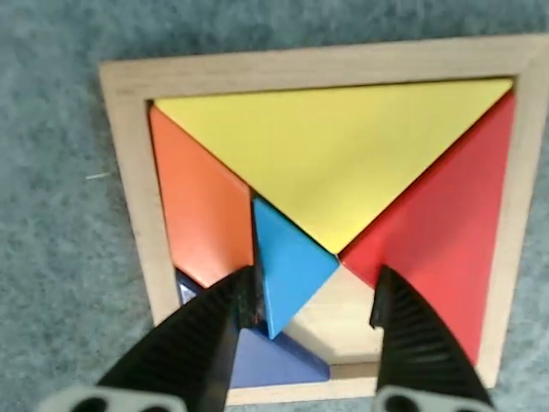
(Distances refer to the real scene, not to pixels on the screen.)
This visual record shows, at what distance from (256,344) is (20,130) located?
3.89 inches

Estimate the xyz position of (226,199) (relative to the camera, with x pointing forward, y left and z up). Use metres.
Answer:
(0.114, 0.017, 0.002)

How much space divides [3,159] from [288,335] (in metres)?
0.11

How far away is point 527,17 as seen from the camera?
0.353 feet

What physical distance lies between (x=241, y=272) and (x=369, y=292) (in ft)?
0.16

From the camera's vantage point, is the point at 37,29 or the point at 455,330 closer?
the point at 37,29

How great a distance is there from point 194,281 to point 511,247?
0.336ft

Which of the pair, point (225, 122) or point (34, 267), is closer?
point (225, 122)

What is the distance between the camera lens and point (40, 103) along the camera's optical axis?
111mm

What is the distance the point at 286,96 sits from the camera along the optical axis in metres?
0.10

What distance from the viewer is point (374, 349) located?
5.65 inches

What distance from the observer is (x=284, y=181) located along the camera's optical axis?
0.11 metres

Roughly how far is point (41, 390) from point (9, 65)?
119 mm

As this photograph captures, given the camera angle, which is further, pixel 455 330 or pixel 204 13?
pixel 455 330

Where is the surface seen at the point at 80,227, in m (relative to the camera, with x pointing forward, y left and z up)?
(0.125, 0.066, -0.007)

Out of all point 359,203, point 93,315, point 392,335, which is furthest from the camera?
point 93,315

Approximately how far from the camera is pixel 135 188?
0.368 ft

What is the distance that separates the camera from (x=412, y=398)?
7.3cm

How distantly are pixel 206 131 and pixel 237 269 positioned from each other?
44 millimetres

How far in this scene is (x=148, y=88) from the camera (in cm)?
10.2

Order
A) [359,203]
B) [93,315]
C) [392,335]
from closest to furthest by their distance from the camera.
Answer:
1. [392,335]
2. [359,203]
3. [93,315]

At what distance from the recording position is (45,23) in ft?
0.34

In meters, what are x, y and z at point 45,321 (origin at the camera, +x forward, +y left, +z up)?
(0.138, 0.085, -0.041)
